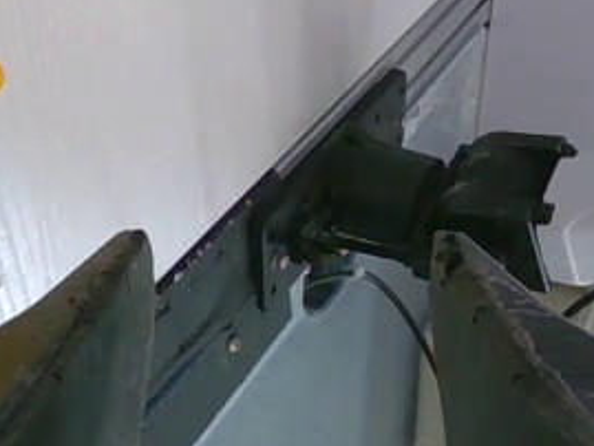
How much distance separates the camera from the spot at column 378, row 341? Tell me briefly.
=> 81.1 centimetres from the camera.
How much distance separates the camera from the spot at column 232, row 272? Tell me briefly.
=> 52.4 centimetres.
Quick one: the spot at column 455, row 195 or the spot at column 160, row 43, which is farther out from the camera? Answer in a sentence.
=> I think the spot at column 455, row 195.
What's the additional depth of the spot at column 281, row 208 compared with the spot at column 206, row 111? Tell me briefly.
=> 9.1 centimetres more distance.
